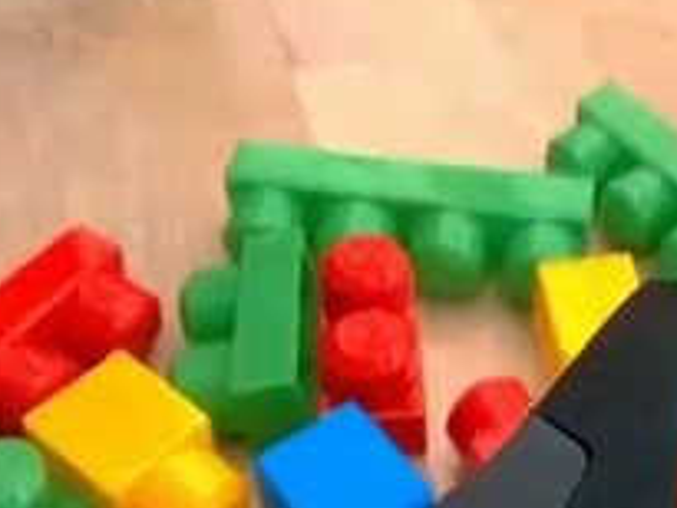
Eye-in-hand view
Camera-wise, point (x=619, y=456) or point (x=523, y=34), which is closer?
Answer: Point (x=619, y=456) is the nearer one.
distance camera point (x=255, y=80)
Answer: Around 18.7 inches.
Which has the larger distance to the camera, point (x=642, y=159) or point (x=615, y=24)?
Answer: point (x=615, y=24)
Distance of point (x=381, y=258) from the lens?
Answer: The depth is 13.2 inches.
